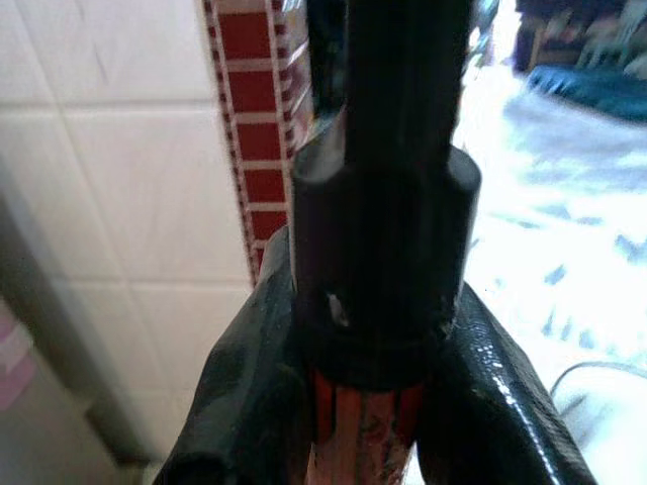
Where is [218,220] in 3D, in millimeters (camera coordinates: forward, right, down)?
(481, -126, -24)

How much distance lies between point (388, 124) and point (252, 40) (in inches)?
13.88

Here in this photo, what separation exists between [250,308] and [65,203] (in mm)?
527

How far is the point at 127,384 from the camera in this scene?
0.711 metres

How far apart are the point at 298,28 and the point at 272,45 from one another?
59 millimetres

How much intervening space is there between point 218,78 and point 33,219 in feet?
1.062

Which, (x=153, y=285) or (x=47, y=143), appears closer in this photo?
(x=47, y=143)

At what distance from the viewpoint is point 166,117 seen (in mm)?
416

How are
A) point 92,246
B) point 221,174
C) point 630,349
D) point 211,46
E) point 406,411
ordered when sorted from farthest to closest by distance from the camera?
point 630,349, point 92,246, point 221,174, point 211,46, point 406,411

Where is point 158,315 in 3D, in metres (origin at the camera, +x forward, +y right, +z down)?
(0.593, -0.243, 0.107)

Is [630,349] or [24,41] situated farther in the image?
[630,349]

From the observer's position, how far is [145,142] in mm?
434

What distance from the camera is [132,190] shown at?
0.471 meters

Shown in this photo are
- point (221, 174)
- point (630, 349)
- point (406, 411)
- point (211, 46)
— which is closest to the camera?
point (406, 411)

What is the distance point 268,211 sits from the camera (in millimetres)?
454

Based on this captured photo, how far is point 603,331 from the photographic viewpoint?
42.10 inches

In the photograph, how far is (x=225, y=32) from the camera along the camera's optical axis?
35.7cm

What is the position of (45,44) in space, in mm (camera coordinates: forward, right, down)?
(388, -265, -185)

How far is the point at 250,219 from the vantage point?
1.524 ft

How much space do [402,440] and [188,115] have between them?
408 mm

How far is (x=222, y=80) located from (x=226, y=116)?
3.4 cm

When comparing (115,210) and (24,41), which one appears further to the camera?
(115,210)

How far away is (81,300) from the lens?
59.3cm
